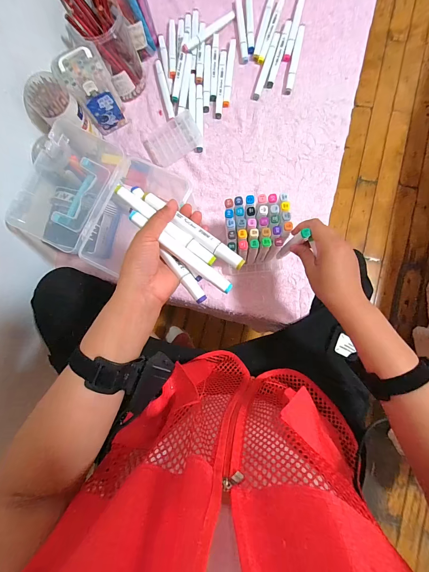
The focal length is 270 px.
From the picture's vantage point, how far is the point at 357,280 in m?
0.362

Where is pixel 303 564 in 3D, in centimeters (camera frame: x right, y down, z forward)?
(6.0, 18.6, 17.9)

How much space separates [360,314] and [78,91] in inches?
23.96

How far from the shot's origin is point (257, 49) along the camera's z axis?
590 mm

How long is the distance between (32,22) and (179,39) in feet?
0.955

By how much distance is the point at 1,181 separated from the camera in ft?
1.489

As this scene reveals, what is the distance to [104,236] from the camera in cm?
55.0

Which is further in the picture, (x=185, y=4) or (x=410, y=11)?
(x=410, y=11)

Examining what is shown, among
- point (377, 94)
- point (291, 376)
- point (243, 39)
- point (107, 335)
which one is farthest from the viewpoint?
point (377, 94)

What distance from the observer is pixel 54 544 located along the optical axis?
231 mm

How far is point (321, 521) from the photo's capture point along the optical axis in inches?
8.05

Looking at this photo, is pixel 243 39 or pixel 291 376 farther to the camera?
pixel 243 39

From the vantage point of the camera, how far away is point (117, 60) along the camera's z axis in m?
0.549

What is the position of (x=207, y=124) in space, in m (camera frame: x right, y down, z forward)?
(-0.016, -0.353, 0.587)

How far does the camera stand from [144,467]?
10.26 inches

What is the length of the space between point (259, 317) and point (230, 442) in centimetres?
28.6

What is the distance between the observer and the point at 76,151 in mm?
513

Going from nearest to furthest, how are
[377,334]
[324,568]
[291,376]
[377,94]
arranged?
[324,568] < [377,334] < [291,376] < [377,94]

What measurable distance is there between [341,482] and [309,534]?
0.079 m

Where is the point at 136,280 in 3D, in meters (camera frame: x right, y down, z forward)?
(-0.087, -0.006, 0.301)

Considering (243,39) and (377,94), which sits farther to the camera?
(377,94)

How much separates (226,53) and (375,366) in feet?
2.274

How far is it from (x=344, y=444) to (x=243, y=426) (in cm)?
20.8
